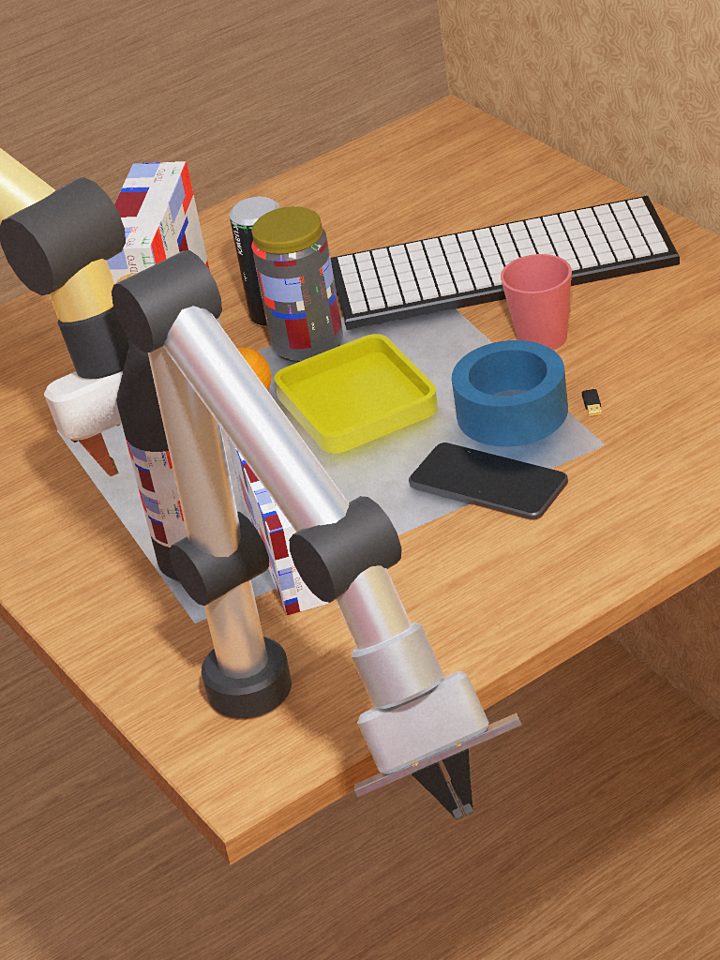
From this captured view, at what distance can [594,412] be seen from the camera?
2.060m

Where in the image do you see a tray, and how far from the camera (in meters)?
(355, 393), 2.143 meters

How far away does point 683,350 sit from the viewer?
6.987ft

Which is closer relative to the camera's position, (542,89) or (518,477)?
(518,477)

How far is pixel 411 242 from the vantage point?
2333 millimetres

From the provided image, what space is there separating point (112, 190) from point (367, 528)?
8.830 feet

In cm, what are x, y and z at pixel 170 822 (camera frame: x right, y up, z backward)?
(-24.6, -44.4, -276.9)

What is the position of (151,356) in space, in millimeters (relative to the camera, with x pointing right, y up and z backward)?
(-155, 92, -1588)

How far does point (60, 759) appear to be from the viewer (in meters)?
2.888

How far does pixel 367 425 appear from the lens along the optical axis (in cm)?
206.9

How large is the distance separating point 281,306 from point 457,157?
433 millimetres

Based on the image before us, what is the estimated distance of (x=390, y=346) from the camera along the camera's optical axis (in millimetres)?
2167

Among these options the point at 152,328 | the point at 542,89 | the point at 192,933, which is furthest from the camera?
the point at 192,933

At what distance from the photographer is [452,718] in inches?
60.54

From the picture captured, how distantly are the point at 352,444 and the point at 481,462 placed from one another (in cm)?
13.5

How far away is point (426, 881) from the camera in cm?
263.1

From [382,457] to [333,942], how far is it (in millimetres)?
778
